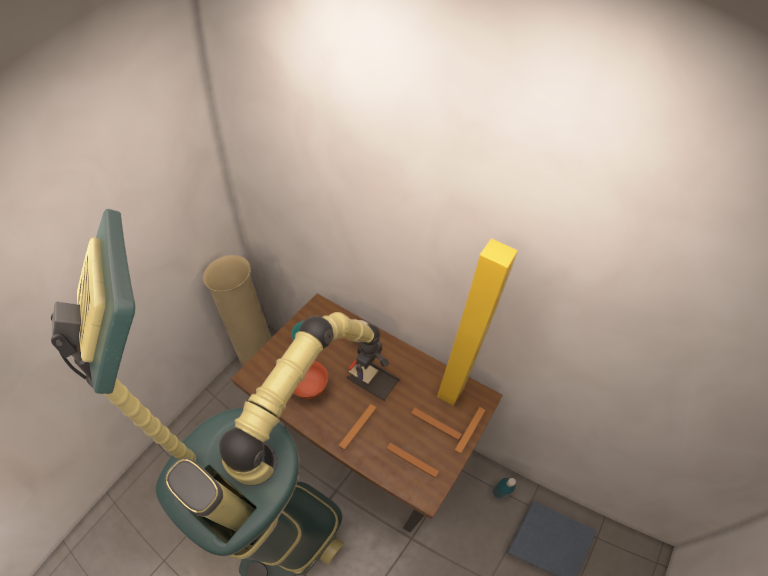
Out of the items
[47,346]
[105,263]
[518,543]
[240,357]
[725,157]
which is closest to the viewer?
[105,263]

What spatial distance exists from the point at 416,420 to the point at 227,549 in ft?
2.918

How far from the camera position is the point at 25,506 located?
126.7 cm

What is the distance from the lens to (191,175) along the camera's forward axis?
164.3 centimetres

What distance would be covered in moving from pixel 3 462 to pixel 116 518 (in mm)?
851

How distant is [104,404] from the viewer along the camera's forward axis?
5.454 feet

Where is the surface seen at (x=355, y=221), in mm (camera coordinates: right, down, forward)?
(-110, -256, 1514)

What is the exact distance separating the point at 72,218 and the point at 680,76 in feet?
6.366

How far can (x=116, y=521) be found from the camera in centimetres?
172.0

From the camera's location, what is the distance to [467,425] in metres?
1.499

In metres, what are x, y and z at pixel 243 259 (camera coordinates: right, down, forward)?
(-0.746, -0.151, 2.019)

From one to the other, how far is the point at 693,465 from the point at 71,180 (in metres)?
2.752

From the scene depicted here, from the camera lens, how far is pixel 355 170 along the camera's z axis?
52.76 inches

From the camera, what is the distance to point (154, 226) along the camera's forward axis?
62.29 inches

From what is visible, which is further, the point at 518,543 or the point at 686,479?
the point at 518,543

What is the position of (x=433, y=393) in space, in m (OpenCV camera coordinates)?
(0.204, 0.436, 1.594)

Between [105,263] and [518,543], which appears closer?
[105,263]

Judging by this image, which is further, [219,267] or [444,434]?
[219,267]

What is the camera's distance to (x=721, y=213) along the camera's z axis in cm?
70.4

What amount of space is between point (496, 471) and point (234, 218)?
2.074 meters

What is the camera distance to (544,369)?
56.02 inches

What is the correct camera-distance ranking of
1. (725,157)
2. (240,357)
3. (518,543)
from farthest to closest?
1. (240,357)
2. (518,543)
3. (725,157)

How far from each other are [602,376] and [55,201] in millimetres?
2116
